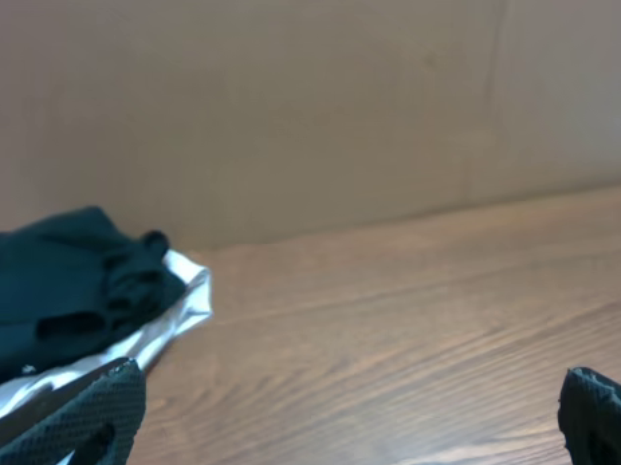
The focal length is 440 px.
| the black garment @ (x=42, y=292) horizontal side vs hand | left |
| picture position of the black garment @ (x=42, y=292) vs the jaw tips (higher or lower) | higher |
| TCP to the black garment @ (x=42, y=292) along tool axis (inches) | 8.8 |
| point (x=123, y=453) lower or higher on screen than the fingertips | lower |
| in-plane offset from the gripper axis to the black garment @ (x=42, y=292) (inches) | left by 10.1, down by 5.1 |
